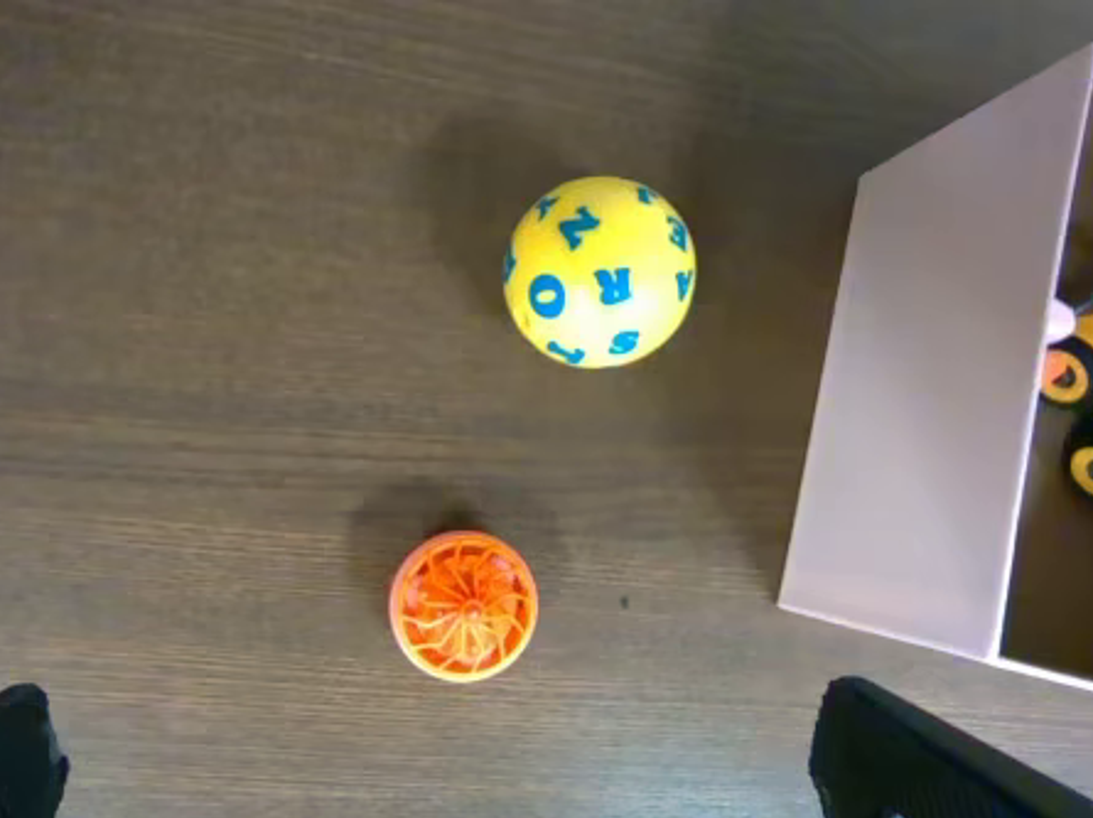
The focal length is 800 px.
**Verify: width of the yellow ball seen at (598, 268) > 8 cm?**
no

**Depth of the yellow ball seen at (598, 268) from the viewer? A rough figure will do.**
25 cm

